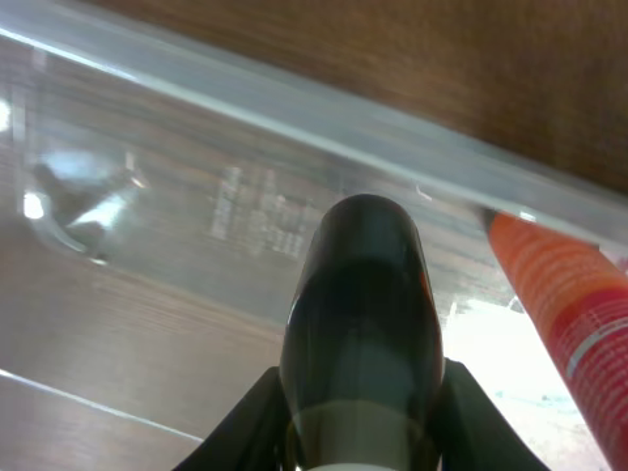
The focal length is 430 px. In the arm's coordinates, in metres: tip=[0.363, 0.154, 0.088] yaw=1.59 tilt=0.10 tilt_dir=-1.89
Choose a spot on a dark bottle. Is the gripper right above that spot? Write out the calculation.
Dark bottle: pixel (361, 355)
Where the gripper would land: (366, 228)
Offset right in the image ≈ 0.004 m
Offset up in the image ≈ 0.017 m, ignoring height (the point only appears below the landing spot because of the viewpoint)
Image right, in the arm's axes = (cos(yaw), sin(yaw)) = (cos(1.59), sin(1.59)) = (-0.019, 1.000)
Image up, in the arm's axes = (-sin(yaw), cos(yaw)) = (-1.000, -0.019)
Move = offset right × image right + offset up × image up = 0.004 × (-0.019, 1.000) + 0.017 × (-1.000, -0.019) = (-0.017, 0.004) m
New position = tip + move = (0.363, 0.154) + (-0.017, 0.004) = (0.346, 0.158) m
Distance to move = √((-0.017)² + 0.004²) = 0.017 m
Lined up (within 0.02 m)? 0.017 < 0.02, so yes
